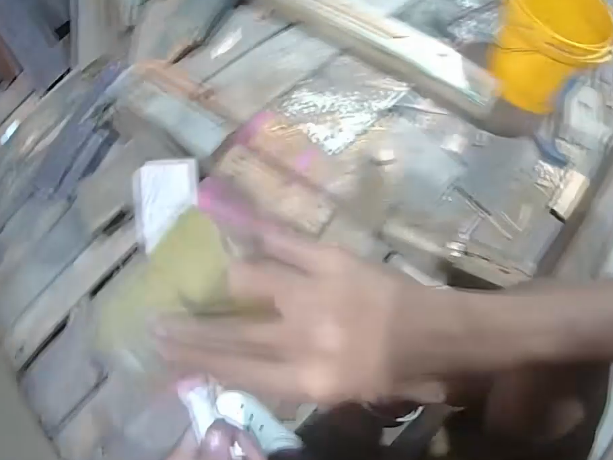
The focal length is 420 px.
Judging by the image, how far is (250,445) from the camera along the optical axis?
21.3 cm

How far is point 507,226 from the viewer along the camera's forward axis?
761 mm

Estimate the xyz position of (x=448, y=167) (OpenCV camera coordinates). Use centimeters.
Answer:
(28.9, -12.7, 80.3)

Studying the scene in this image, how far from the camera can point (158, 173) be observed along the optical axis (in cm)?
22.9

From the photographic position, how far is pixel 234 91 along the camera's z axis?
86.0cm

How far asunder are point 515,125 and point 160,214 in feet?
2.736

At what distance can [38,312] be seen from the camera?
74.8 centimetres

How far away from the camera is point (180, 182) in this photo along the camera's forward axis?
0.228 metres

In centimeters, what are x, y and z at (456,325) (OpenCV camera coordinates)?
(7.7, 5.2, 20.4)

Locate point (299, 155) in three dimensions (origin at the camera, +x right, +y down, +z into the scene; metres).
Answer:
(-0.015, -0.146, 0.810)

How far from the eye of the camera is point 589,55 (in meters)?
0.647

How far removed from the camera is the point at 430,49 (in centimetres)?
84.6

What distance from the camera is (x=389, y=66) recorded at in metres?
0.868
